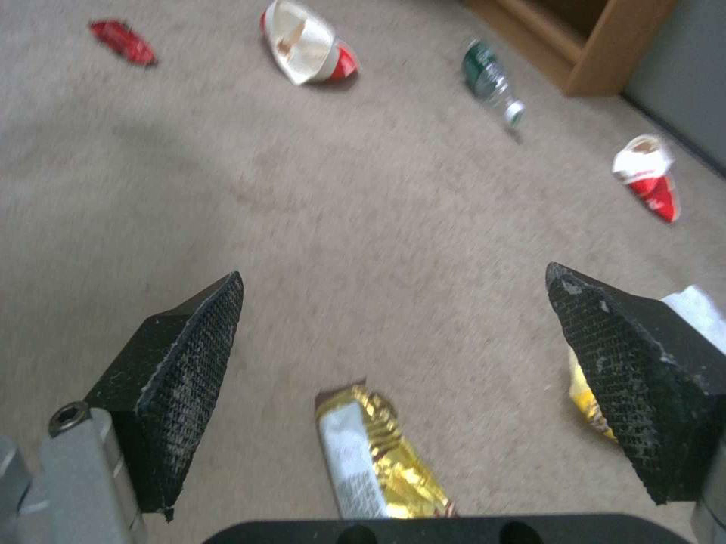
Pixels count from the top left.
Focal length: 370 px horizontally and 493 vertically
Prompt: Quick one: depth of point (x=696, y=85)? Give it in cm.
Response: About 85.2cm.

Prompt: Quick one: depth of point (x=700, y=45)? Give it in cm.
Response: About 83.4cm.

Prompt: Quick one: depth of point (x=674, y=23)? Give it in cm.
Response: About 86.2cm.

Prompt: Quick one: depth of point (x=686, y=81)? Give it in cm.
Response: About 86.5cm.

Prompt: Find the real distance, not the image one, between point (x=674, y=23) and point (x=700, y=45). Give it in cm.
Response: About 6.9cm.

